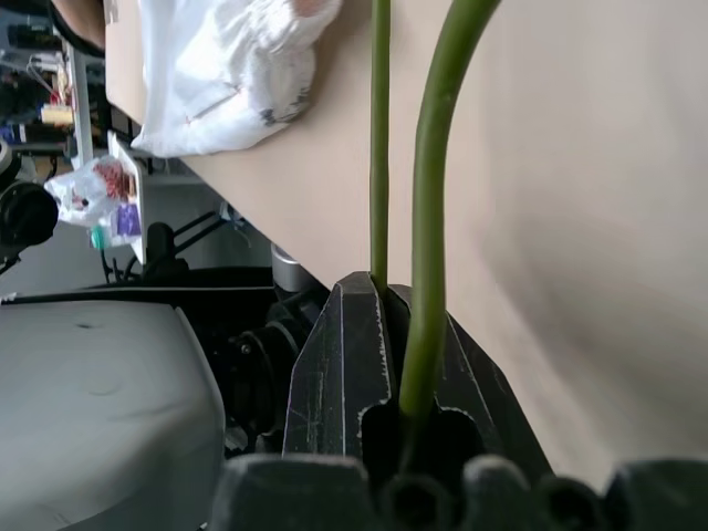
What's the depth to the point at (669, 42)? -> 8.0 cm
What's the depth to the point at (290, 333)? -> 34.1 cm
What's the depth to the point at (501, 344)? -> 11.8 cm
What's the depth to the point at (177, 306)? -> 33.3 cm
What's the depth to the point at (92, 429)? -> 22.4 cm
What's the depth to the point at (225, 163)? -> 27.1 cm
